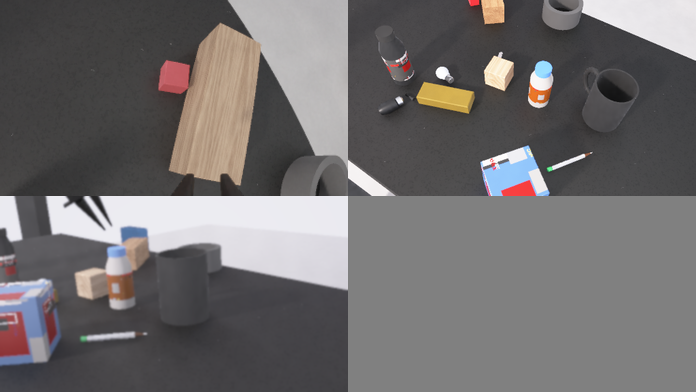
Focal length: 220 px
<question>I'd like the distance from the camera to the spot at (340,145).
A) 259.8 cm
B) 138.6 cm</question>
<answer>B</answer>
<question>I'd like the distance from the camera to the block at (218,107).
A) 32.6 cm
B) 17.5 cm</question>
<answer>B</answer>
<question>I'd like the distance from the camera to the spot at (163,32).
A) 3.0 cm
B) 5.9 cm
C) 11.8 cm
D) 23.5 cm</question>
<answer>D</answer>
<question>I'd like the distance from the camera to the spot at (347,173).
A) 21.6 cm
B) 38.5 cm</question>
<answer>A</answer>
